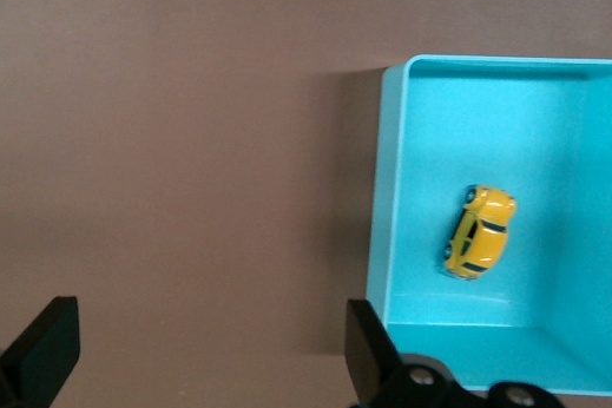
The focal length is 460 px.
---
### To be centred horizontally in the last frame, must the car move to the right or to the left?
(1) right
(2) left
(2)

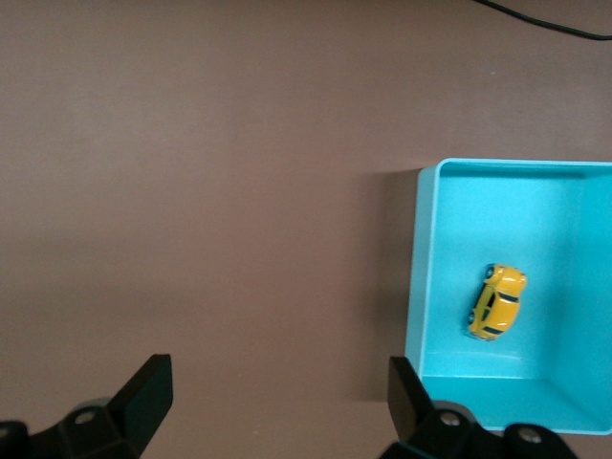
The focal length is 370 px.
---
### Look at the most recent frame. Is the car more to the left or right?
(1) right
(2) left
(1)

